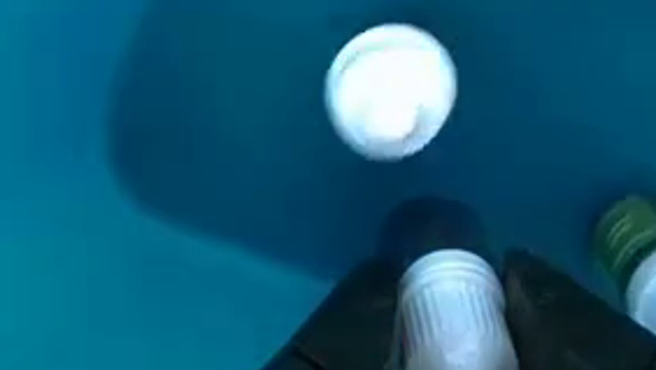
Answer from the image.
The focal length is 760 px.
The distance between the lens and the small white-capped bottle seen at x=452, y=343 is 8.6cm.
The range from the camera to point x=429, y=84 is 11.4cm.
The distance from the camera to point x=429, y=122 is 11.5cm.
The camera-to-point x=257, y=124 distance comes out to 13.7cm.
